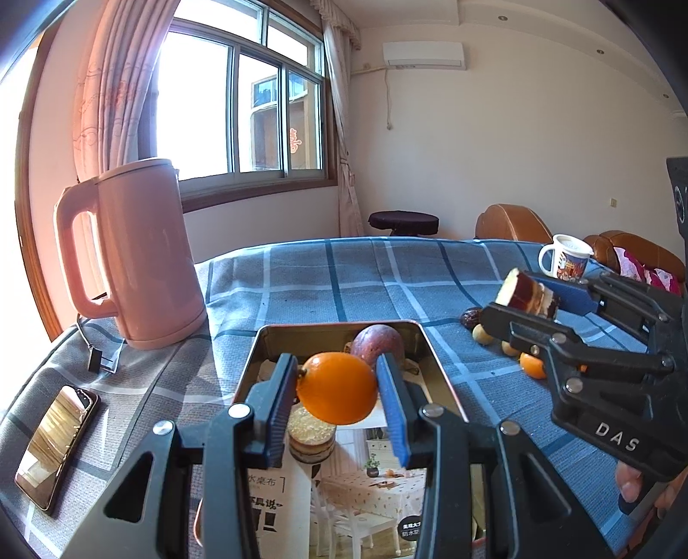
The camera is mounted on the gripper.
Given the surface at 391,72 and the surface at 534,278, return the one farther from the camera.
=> Probably the surface at 391,72.
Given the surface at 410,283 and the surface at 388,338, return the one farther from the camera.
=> Probably the surface at 410,283.
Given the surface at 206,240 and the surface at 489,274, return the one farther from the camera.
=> Probably the surface at 206,240.
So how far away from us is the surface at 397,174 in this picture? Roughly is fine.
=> I'd estimate 2324 mm.
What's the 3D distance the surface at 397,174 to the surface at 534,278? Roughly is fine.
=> About 2527 mm, straight-line.
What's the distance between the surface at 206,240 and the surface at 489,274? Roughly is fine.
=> I'd say 1173 mm.
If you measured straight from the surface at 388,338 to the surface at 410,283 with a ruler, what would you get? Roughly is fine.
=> Close to 213 mm.
